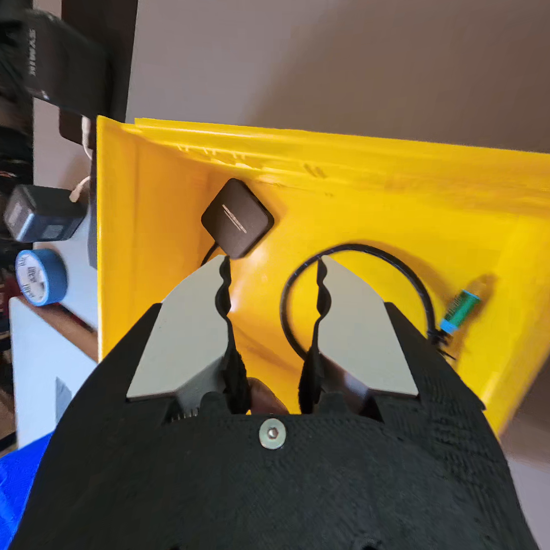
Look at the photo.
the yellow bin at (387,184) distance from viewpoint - 5 in
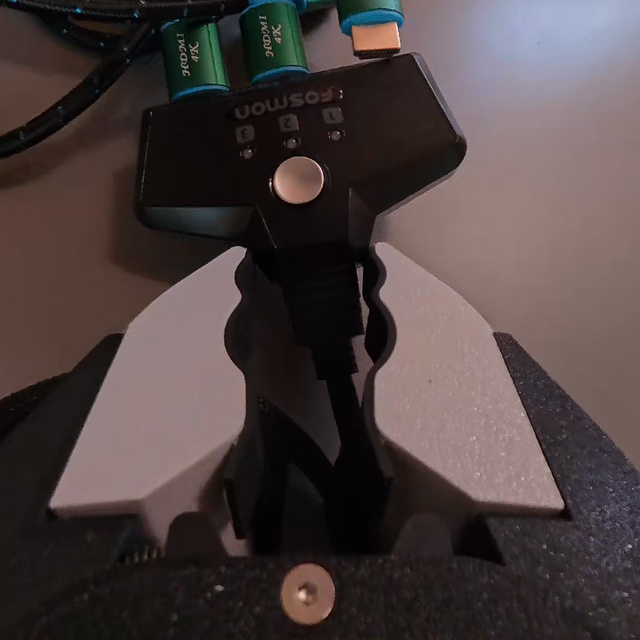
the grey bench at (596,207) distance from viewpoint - 7 in
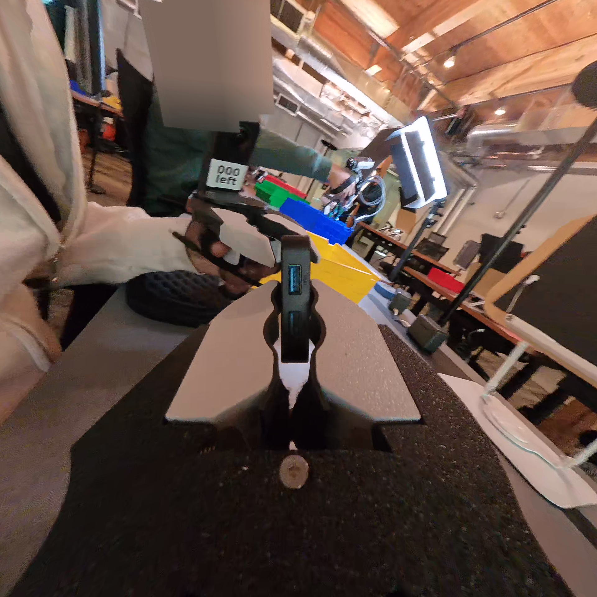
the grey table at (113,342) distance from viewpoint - 9 in
